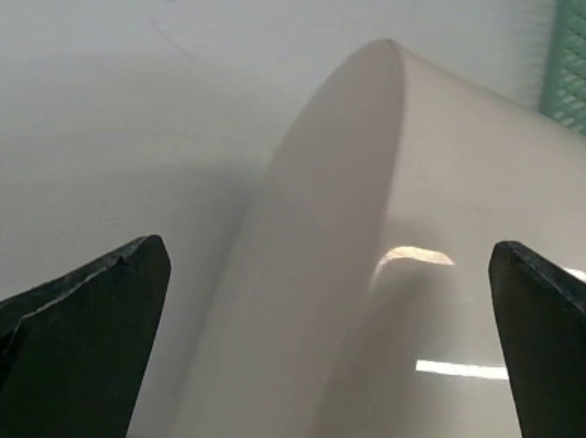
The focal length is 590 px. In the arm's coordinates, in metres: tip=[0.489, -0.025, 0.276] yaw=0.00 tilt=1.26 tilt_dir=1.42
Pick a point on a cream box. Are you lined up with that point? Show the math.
Cream box: pixel (479, 318)
Going straight down, the gripper lands at: (169, 337)
Offset right in the image: about 0.047 m
Offset up in the image: about -0.013 m, ignoring height (the point only appears above the landing spot because of the viewpoint)
Image right, in the arm's axes = (cos(yaw), sin(yaw)) = (cos(0.00), sin(0.00)) = (1.000, 0.000)
Image up, in the arm's axes = (-sin(yaw), cos(yaw)) = (0.000, 1.000)
Move = offset right * image right + offset up * image up = 0.047 * (1.000, 0.000) + (-0.013) * (0.000, 1.000) = (0.047, -0.013) m
New position = tip + move = (0.489, -0.025) + (0.047, -0.013) = (0.536, -0.038) m
Length of the move = sqrt(0.047^2 + (-0.013)^2) = 0.049 m
Lined up (within 0.02 m)? 0.049 >= 0.02, so no
